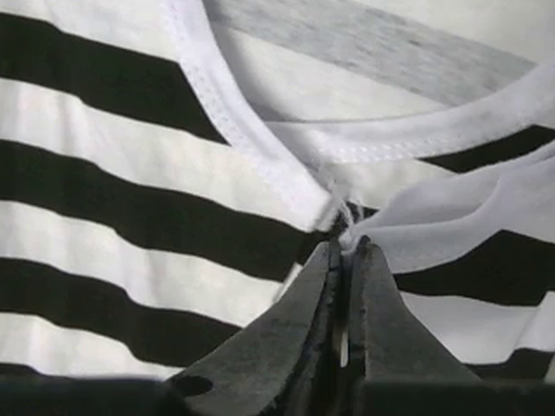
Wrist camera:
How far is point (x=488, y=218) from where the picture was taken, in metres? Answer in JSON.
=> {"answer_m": 0.192}
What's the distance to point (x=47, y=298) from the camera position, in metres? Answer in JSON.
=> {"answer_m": 0.240}
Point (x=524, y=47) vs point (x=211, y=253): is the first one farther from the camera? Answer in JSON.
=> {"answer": false}
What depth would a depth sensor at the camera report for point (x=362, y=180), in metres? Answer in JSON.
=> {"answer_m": 0.205}
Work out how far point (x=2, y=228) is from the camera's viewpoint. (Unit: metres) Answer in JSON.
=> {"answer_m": 0.235}
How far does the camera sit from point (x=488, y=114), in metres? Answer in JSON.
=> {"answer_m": 0.191}
